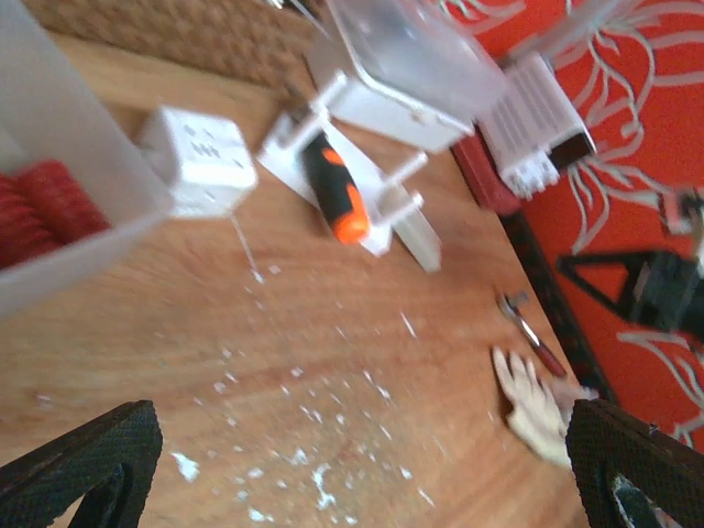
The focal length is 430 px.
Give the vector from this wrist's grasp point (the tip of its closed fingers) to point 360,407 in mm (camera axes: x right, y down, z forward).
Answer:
(0, 77, 248)

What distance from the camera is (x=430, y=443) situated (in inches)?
14.94

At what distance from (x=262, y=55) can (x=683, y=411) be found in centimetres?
77.5

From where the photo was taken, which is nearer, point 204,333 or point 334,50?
point 204,333

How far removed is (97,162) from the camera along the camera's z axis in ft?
0.757

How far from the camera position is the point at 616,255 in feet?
1.160

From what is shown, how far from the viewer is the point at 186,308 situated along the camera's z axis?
0.280 meters

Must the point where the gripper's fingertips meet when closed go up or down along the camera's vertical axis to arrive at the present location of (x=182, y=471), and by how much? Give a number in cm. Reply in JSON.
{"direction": "down", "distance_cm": 7.8}

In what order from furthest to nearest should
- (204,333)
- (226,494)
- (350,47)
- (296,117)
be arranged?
(350,47) → (296,117) → (204,333) → (226,494)

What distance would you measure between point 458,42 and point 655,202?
42.4cm

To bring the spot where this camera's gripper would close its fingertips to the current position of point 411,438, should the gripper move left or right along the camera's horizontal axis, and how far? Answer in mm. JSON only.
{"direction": "right", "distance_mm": 44}

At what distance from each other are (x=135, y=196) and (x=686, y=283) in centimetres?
39.7

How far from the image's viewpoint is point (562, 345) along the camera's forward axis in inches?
29.92

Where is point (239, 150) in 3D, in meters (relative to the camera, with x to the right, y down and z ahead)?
(-0.084, -0.083, 0.298)

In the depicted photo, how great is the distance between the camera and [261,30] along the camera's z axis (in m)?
0.373

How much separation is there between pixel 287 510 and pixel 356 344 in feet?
0.477

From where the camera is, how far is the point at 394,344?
0.409 m

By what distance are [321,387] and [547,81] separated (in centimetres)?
64.5

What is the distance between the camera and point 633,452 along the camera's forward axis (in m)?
0.071

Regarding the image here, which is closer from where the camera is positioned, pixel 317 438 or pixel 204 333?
pixel 204 333

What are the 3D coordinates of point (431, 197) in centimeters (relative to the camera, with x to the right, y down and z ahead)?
(10.4, -10.3, 61.8)

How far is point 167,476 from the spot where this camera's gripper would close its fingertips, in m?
0.185

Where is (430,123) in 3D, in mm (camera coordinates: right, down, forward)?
(99, -202, 593)

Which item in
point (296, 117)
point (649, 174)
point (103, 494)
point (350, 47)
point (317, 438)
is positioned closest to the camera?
point (103, 494)

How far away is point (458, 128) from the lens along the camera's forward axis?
0.632 m

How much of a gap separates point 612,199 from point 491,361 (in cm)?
41.7

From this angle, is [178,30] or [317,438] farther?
[178,30]
